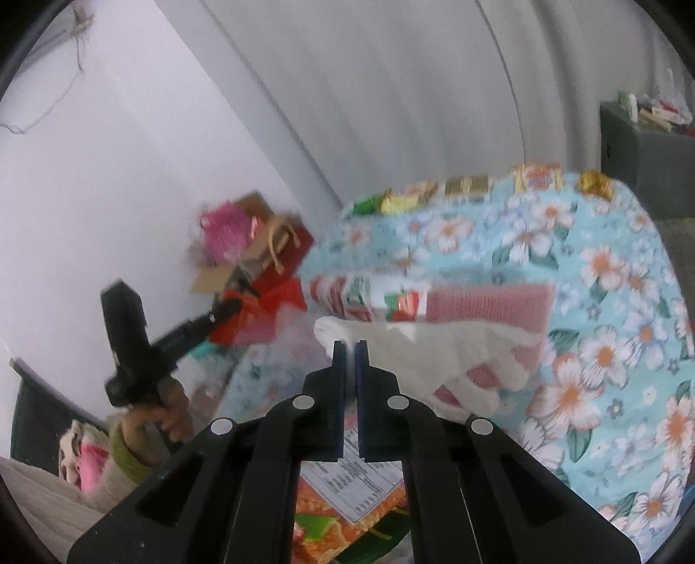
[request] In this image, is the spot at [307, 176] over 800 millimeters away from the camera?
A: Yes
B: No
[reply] A
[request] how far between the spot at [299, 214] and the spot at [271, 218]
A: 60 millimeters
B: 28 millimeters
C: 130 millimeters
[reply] C
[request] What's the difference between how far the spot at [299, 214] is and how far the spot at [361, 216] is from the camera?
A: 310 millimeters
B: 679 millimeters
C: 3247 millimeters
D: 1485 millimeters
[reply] B
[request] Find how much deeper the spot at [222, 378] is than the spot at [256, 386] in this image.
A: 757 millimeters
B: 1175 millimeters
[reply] A
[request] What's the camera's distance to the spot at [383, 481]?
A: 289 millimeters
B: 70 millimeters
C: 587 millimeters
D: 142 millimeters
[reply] D
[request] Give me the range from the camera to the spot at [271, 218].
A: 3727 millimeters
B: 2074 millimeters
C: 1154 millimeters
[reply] C
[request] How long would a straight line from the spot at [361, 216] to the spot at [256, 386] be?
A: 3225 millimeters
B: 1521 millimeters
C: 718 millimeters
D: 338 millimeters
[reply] D
